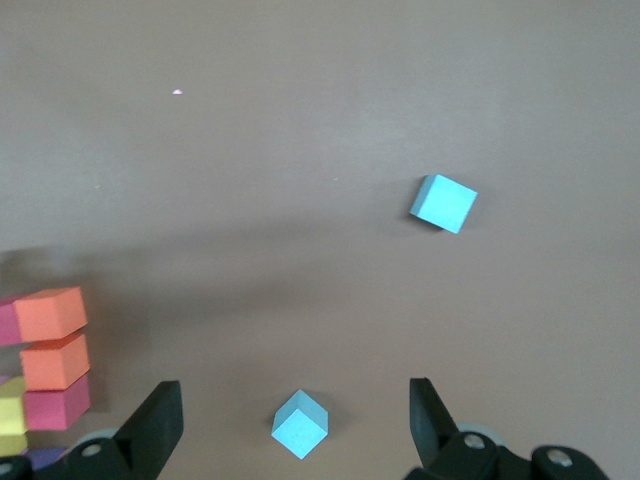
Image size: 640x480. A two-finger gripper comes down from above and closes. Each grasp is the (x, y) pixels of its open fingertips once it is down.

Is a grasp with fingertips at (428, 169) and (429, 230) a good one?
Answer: Yes

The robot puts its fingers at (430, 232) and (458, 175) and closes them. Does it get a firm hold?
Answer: Yes

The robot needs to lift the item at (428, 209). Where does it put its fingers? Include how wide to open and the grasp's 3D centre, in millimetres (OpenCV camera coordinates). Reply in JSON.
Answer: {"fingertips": [[422, 227], [456, 176]], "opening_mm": 82, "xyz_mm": [162, -54, 536]}

